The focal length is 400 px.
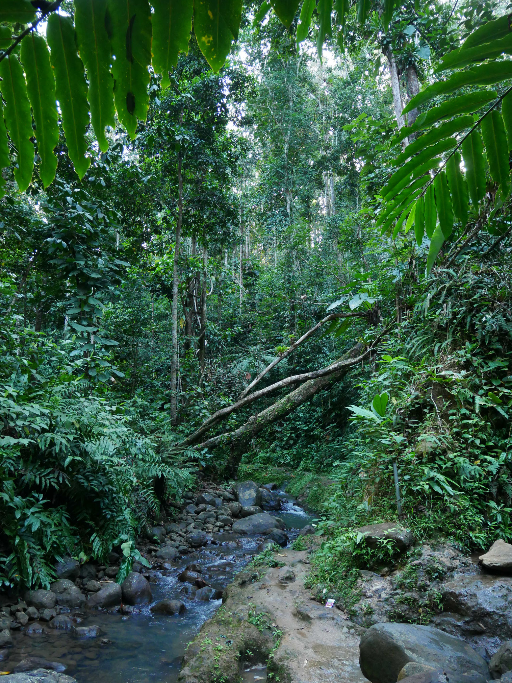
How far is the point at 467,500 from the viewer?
11.5 feet

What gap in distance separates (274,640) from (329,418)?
788 cm

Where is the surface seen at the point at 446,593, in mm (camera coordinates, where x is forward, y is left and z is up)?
(2927, -1388, -1835)

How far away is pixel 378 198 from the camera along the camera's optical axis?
5.86 metres

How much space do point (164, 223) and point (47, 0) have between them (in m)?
9.36

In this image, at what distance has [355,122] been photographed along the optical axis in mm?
7286

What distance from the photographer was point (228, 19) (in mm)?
752

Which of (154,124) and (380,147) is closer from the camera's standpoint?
(380,147)

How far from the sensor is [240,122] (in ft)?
33.4

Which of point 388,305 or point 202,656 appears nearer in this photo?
point 202,656

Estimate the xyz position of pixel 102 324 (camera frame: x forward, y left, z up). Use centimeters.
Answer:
(998, 381, 41)

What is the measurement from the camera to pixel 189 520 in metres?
6.82

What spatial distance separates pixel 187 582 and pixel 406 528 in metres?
2.81

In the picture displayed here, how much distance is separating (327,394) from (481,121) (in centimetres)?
1021

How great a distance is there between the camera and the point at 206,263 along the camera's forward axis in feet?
33.7

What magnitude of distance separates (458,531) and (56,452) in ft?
13.2

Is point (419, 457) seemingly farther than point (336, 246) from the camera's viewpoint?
No

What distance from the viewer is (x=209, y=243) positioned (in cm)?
1142

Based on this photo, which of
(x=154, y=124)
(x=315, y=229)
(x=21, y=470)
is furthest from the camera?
(x=315, y=229)

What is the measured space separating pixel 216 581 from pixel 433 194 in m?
5.16

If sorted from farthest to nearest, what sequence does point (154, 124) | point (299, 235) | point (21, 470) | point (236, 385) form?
1. point (299, 235)
2. point (236, 385)
3. point (154, 124)
4. point (21, 470)

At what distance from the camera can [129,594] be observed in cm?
431

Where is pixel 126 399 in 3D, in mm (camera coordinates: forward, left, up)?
(8651, 2784, -1252)
